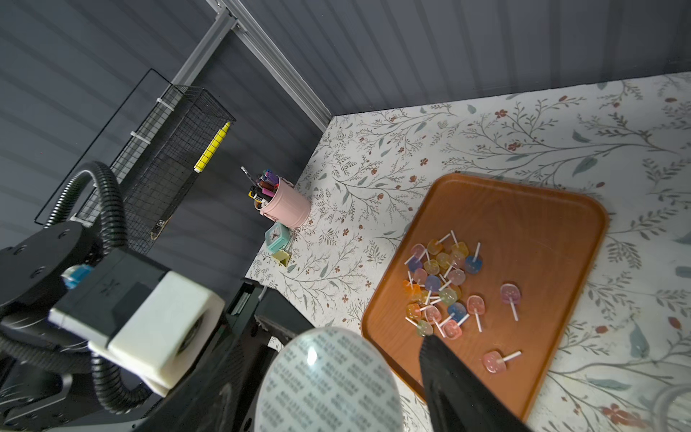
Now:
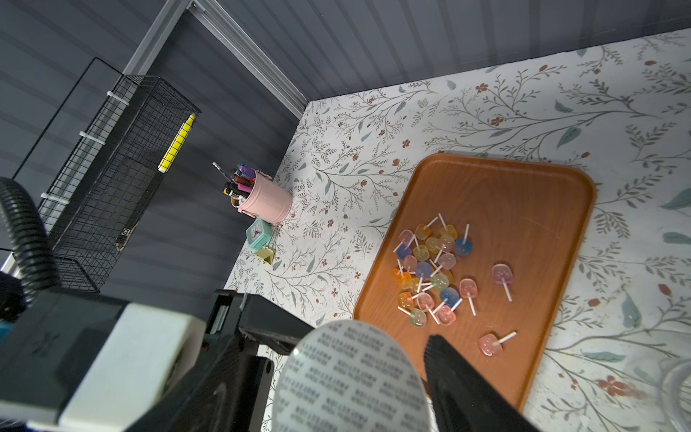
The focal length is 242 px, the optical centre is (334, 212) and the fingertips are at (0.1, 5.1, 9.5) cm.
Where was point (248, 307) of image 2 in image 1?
[265, 299]
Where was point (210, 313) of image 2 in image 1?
[234, 297]
